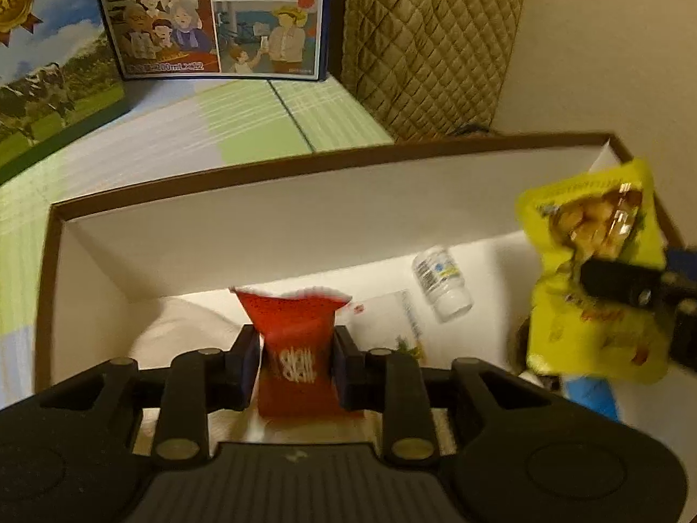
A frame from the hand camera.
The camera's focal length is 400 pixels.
Teleop here, how wide is the small white bottle so I can set the jaws? Use metres.
Answer: 0.030 meters
Could you work out the distance between the red snack packet at (x=294, y=330) and the white cloth at (x=178, y=330)? Use metres.
Answer: 0.104 meters
Distance, the small white bottle at (x=439, y=279) to the paper leaflet at (x=393, y=320)? Use metres.
Answer: 0.047 meters
